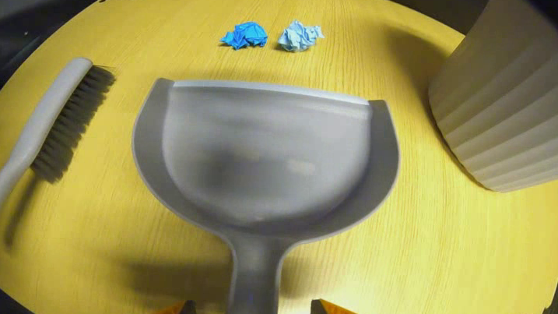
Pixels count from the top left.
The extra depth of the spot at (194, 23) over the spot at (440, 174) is 67 mm.
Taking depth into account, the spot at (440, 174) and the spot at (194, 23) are 356 mm apart.
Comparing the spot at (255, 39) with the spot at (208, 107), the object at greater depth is the spot at (255, 39).
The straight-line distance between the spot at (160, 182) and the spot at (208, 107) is 90 mm.
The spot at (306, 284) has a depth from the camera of 161 mm.
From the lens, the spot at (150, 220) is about 171 mm away.
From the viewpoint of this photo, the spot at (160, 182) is 158 mm away.
